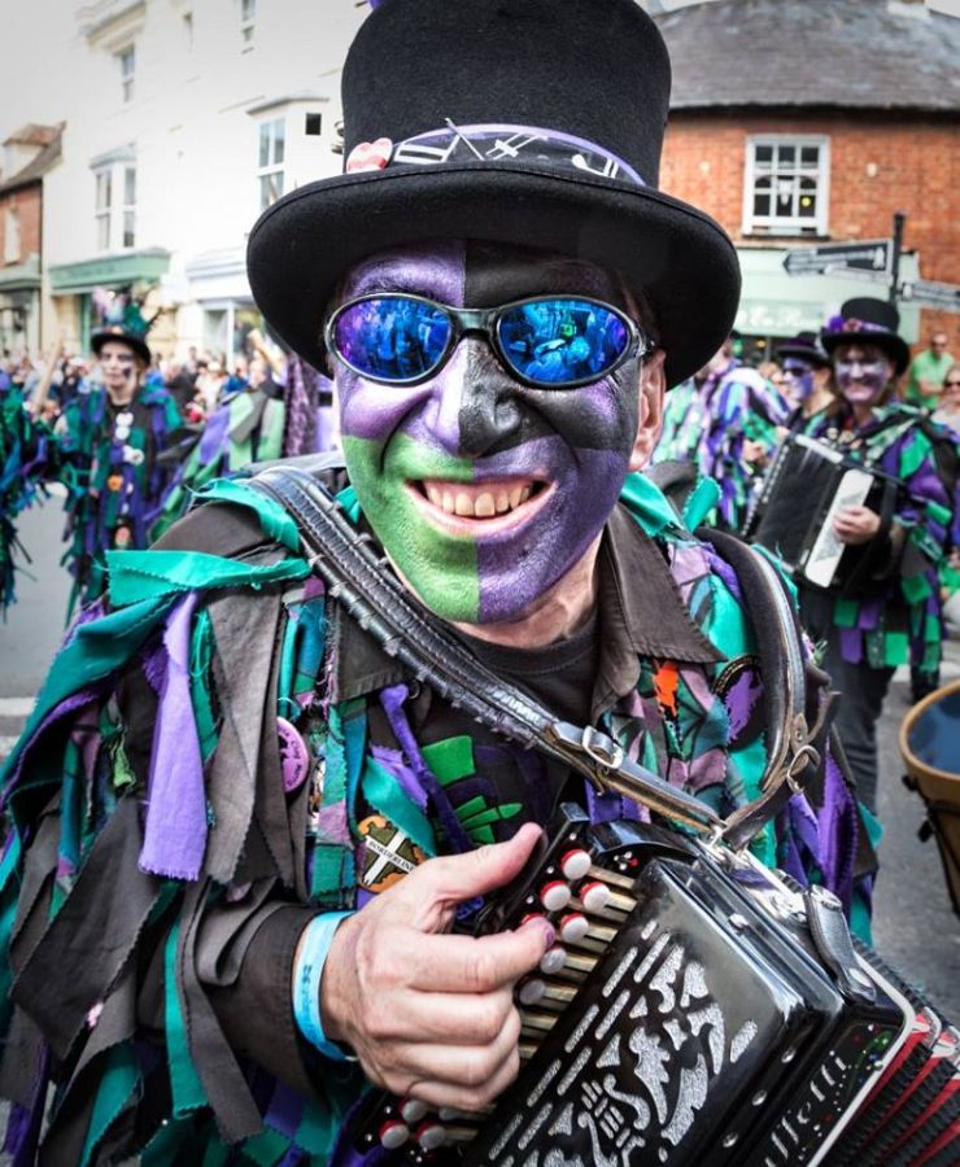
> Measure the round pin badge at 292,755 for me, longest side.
0.034 m
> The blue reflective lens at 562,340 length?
0.059 m
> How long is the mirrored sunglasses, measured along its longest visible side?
0.148 m
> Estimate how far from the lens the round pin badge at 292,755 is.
0.853 m
